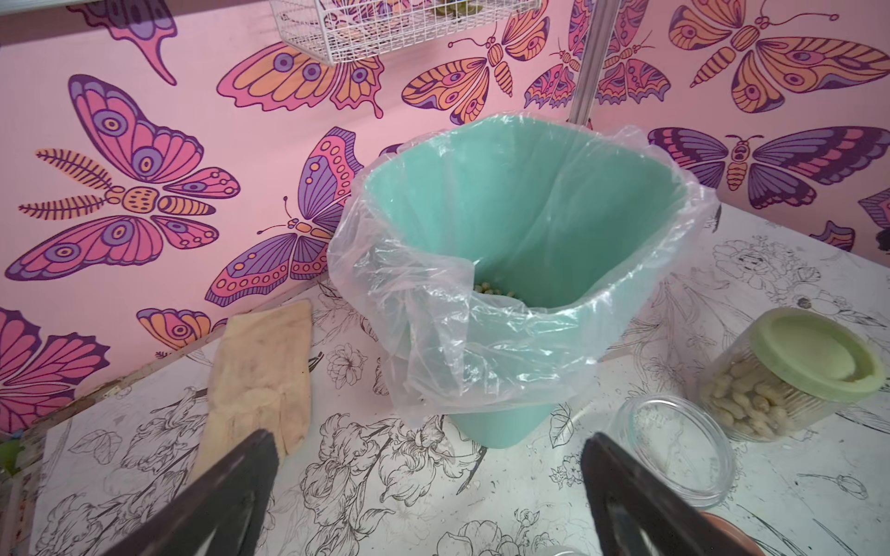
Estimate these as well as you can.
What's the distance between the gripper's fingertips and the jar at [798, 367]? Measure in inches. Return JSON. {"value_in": 13.9}
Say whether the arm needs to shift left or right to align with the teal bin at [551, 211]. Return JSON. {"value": "right"}
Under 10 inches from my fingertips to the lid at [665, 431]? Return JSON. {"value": false}
